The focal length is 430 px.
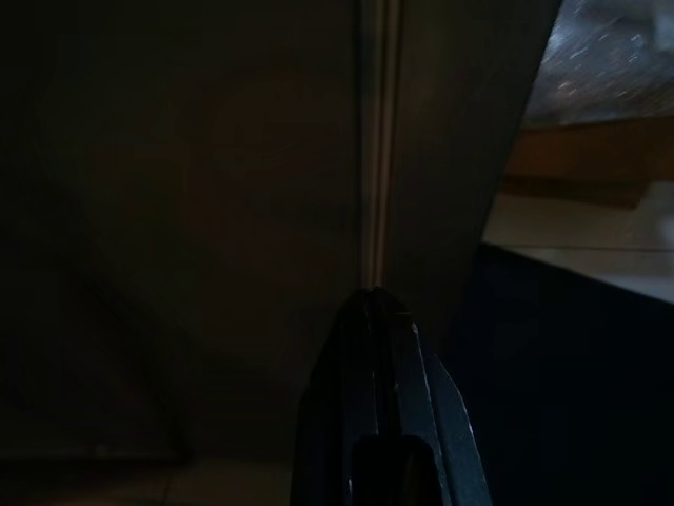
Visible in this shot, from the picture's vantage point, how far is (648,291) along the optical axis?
92.1 cm

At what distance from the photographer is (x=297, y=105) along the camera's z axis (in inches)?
7.14

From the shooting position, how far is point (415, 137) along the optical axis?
18.9 centimetres

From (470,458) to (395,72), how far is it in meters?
0.141

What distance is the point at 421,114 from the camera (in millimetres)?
179

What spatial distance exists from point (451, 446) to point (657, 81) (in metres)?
0.949

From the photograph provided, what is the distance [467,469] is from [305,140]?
0.521 feet

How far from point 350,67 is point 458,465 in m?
0.145

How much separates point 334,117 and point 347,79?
1.8cm

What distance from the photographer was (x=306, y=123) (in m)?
0.188

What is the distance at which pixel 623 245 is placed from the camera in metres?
0.991

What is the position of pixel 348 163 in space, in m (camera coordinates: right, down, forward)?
(0.003, -0.042, 0.203)

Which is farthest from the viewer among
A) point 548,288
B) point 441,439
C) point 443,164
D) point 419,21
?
point 548,288

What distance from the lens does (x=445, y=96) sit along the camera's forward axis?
0.172m

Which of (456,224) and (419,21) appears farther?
(456,224)

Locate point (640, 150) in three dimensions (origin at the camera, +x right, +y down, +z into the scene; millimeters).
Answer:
(581, -200, 839)

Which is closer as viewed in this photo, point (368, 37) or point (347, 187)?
point (368, 37)

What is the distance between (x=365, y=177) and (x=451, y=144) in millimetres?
43

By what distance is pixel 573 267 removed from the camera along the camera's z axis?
0.960 m

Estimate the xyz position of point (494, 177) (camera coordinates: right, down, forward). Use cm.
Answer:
(7.2, -3.5, 20.4)

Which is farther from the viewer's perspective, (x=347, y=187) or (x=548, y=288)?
(x=548, y=288)

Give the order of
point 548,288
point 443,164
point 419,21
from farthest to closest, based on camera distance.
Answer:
point 548,288
point 443,164
point 419,21

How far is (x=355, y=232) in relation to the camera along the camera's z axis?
241 mm
